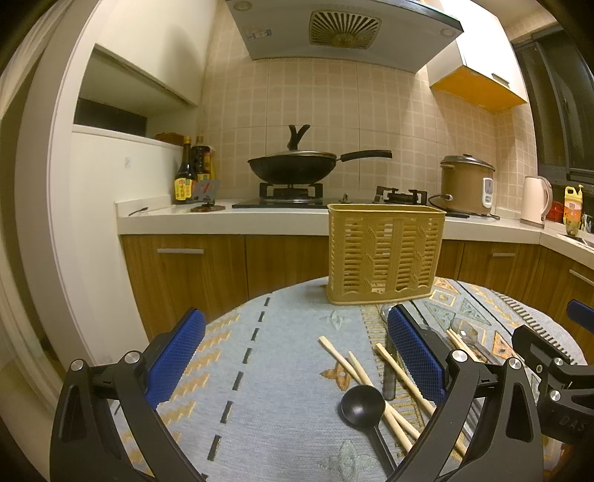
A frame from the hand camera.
What distance is the black spoon at (364,408) from the camera at? A rough figure will do.
Answer: 146mm
Would the tan slotted utensil basket at (384,254) be more than 100mm from the camera in this shot? Reply YES or NO.
Answer: YES
How far away from the viewer does point (187,175) sit? A rough figure will do.
Answer: 768mm
Between point (481,232) and point (340,220), which is nearer the lens?
Answer: Point (340,220)
How much greater is the camera distance to point (178,192) than to point (388,337)? A rough figure will do.
Answer: 513mm
